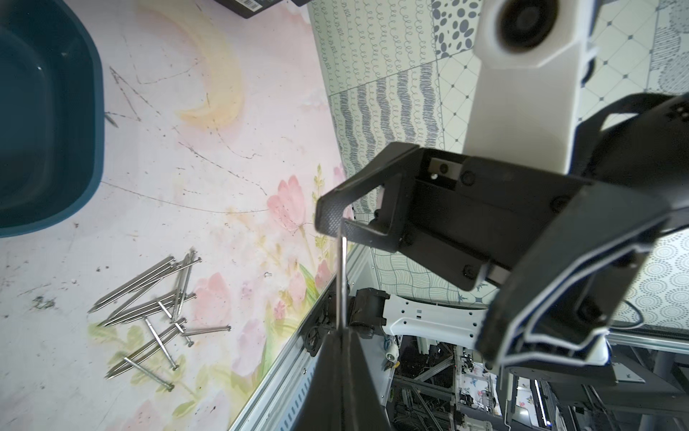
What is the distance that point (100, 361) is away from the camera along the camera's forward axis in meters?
0.229

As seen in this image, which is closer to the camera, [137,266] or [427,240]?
[427,240]

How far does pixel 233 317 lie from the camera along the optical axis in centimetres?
35.5

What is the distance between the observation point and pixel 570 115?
10.3cm

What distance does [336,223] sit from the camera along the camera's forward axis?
11.5 centimetres

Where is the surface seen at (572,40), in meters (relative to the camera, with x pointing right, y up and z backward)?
(0.090, 0.061, -0.093)

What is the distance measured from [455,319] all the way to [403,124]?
1.471ft

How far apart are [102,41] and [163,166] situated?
0.397ft

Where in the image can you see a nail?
(340,284)

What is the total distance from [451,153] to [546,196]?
2.18 inches

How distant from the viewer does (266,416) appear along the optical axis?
40.1 cm

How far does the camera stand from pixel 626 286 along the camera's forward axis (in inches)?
3.41

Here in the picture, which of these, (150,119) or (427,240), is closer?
(427,240)

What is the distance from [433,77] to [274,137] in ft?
1.310

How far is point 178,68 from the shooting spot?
11.85 inches

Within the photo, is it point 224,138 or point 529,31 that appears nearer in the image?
point 529,31

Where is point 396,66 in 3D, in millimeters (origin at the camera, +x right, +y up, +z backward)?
(140, 330, -593)

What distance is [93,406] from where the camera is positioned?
8.80 inches
